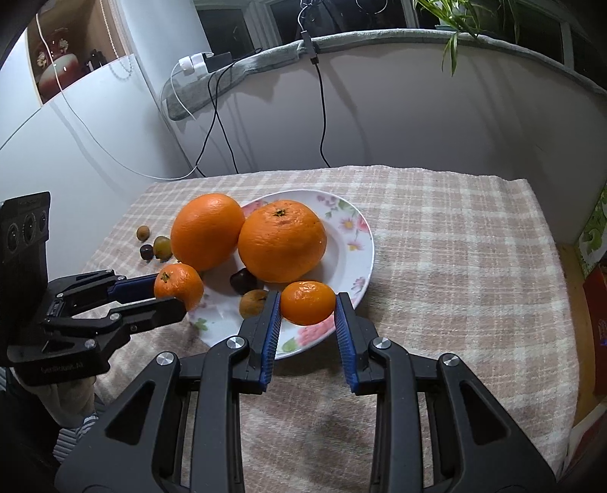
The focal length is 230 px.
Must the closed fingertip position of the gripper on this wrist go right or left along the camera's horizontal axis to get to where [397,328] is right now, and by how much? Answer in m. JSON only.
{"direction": "right", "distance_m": 0.067}

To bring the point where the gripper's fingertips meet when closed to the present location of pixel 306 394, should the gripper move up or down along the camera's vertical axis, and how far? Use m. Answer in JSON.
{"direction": "down", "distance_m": 0.071}

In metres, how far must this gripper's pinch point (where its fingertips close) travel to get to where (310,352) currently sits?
0.055

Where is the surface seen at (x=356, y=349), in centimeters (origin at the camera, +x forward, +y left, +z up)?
(7.4, -1.8, -3.9)

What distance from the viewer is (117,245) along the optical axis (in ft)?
1.197

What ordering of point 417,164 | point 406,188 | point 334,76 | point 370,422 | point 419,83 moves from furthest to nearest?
point 417,164
point 334,76
point 419,83
point 406,188
point 370,422

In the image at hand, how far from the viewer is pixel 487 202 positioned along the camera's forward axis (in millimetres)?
207

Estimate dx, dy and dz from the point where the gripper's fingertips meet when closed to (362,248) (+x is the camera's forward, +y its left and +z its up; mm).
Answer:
(49, -43, 29)

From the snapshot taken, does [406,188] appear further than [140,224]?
No

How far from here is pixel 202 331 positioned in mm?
160

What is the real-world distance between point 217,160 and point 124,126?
0.987 feet

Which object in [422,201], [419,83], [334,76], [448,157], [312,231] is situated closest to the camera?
[312,231]

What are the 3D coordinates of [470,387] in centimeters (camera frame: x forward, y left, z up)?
(4.9, -5.2, -4.7)

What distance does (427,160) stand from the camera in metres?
0.399

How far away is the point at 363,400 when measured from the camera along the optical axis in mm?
124

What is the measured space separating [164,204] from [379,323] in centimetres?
44.4

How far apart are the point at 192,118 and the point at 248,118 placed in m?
0.184

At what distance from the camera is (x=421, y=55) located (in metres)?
0.252

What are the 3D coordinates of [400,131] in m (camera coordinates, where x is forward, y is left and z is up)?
(0.379, -0.178, 0.202)

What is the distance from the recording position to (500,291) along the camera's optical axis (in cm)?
14.2

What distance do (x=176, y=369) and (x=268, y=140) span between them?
522 millimetres

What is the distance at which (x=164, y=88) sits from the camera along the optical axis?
0.480 m

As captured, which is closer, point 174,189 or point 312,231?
point 312,231

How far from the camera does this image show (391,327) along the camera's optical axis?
0.156m

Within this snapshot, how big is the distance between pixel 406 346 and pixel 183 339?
0.195m

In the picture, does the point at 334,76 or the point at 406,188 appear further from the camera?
the point at 334,76

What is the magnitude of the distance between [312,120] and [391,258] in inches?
13.82
